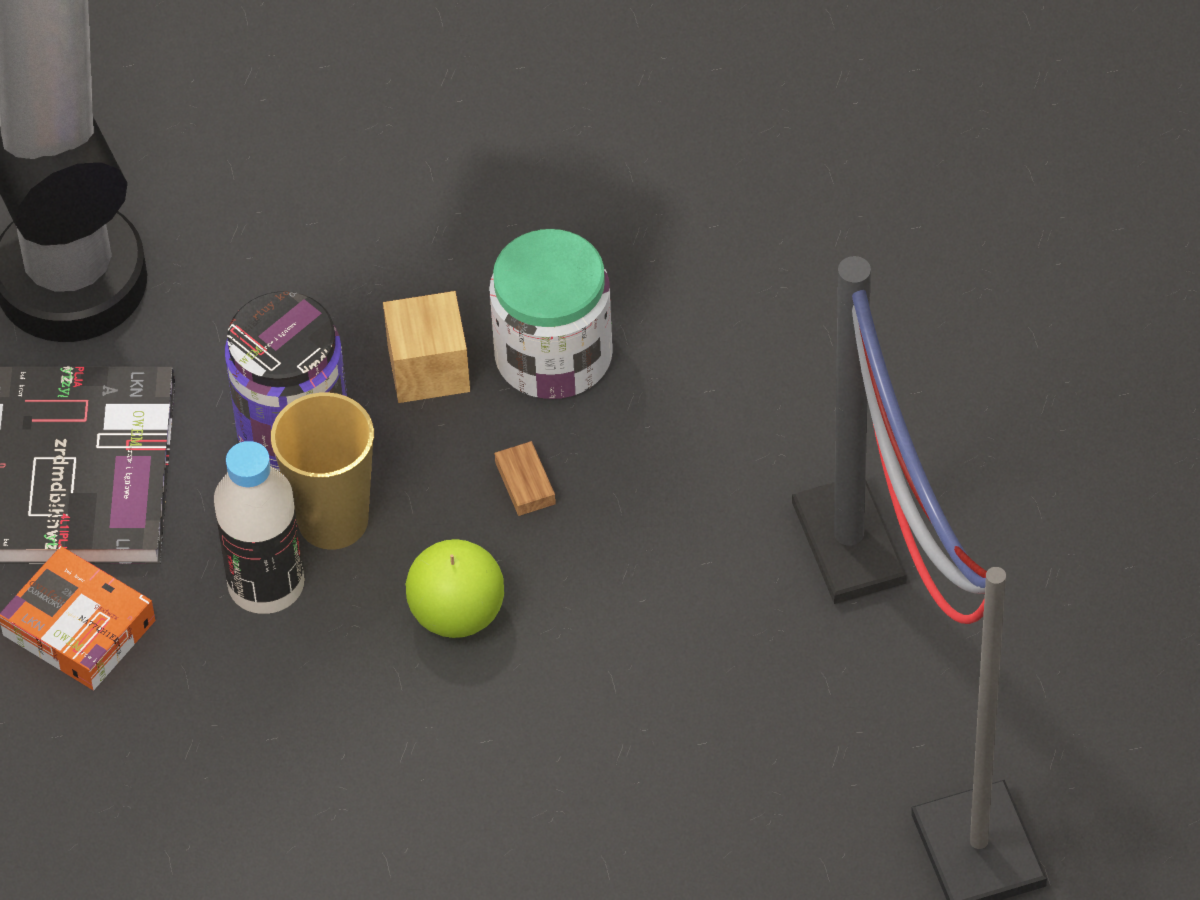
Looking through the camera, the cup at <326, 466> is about 3.72 metres away.
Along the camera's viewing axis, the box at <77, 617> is 3.65 metres out.
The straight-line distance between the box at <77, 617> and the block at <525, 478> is 0.34 metres.
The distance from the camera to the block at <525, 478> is 3.73 metres.
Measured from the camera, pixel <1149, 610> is 3.66 metres away.
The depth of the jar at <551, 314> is 3.70 metres.
